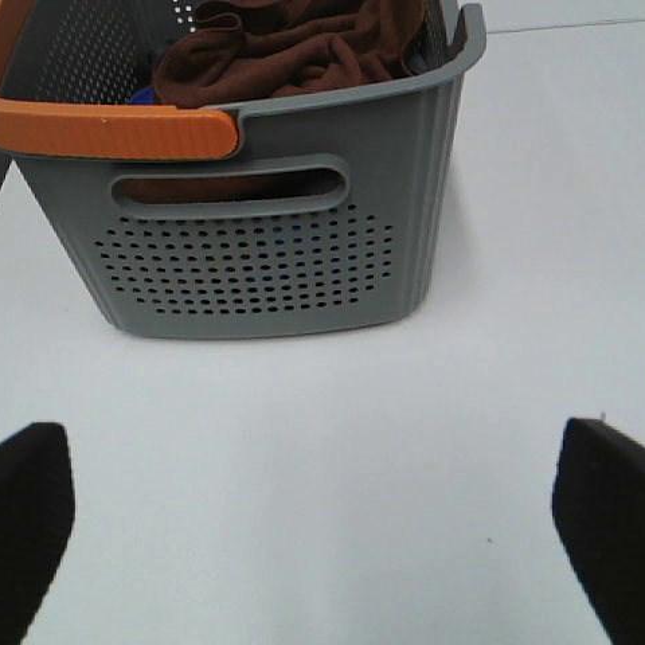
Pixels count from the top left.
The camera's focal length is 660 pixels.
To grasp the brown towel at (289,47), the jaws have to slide left.
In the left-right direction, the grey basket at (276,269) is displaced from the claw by 0.7 inches left.
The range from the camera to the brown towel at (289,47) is 19.4 inches.
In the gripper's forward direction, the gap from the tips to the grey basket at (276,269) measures 10.5 inches.
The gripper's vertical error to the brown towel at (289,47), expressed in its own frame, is 2.7 inches up.
